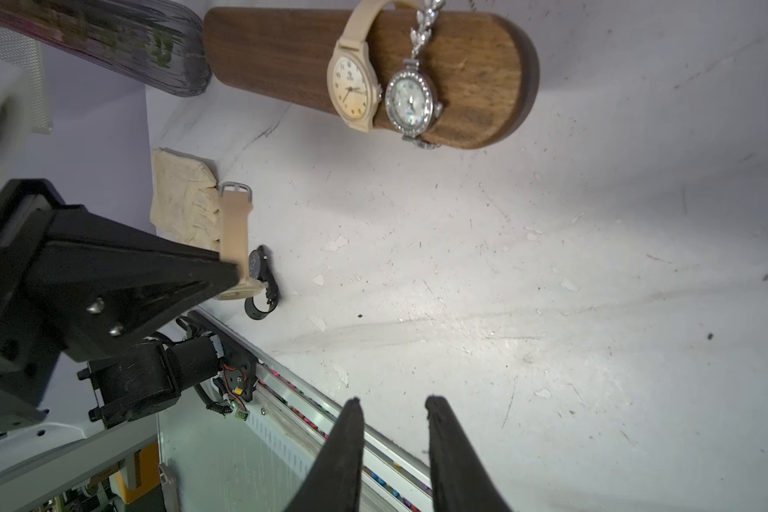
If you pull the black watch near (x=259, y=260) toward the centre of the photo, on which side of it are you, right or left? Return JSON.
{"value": "right"}

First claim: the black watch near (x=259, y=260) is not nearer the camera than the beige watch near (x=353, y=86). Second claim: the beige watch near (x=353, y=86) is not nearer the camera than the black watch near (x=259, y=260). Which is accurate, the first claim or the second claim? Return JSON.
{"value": "the first claim"}

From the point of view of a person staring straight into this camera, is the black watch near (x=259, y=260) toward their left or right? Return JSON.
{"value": "right"}

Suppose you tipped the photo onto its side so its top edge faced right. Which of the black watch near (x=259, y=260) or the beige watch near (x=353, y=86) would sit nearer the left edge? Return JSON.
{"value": "the black watch"}

